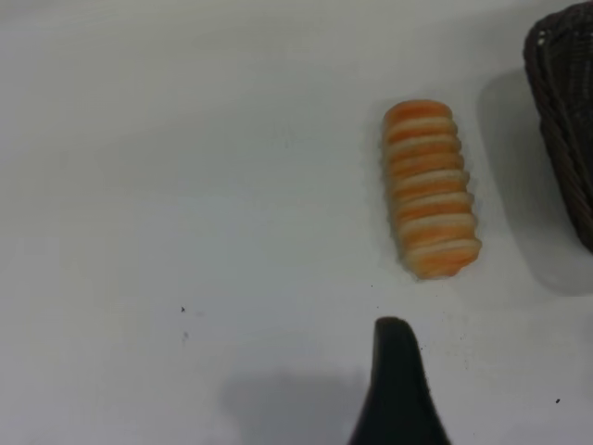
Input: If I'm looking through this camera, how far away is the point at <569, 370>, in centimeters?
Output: ~43.3 cm.
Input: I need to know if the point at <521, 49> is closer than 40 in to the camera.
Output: Yep.
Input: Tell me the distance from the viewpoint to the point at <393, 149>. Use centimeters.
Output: ~45.7 cm.
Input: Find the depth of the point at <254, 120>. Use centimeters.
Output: ~49.8 cm.
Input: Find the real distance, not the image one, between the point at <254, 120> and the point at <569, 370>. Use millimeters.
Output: ~324 mm.
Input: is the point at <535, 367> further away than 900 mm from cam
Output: Nope.
